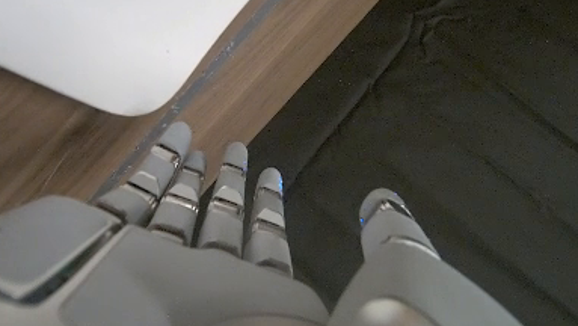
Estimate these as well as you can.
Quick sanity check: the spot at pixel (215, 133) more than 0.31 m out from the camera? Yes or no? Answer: yes
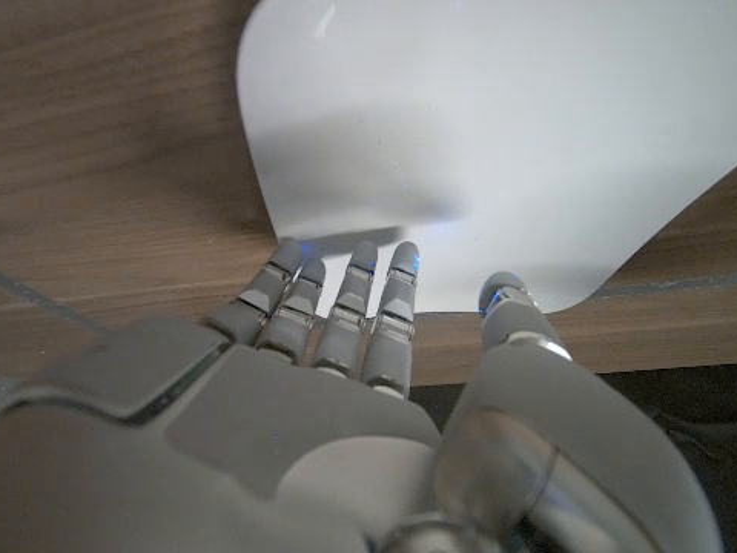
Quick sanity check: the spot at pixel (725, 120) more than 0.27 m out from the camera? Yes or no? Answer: no
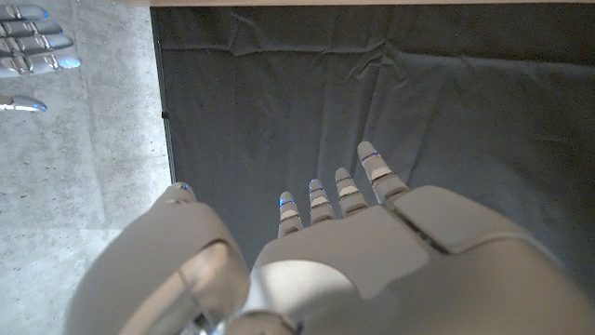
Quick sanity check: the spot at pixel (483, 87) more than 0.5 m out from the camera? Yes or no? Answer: no
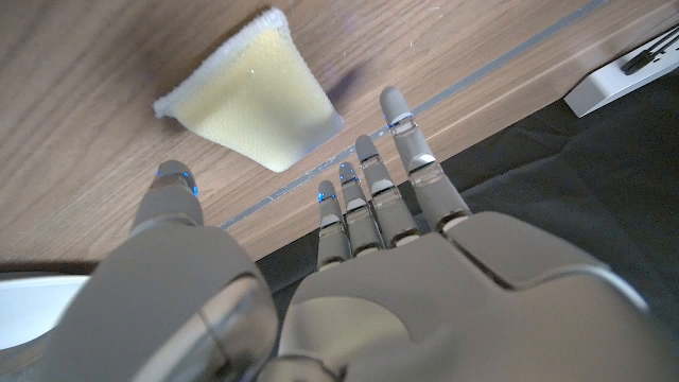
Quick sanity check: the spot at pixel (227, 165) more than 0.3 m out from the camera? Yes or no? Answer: no
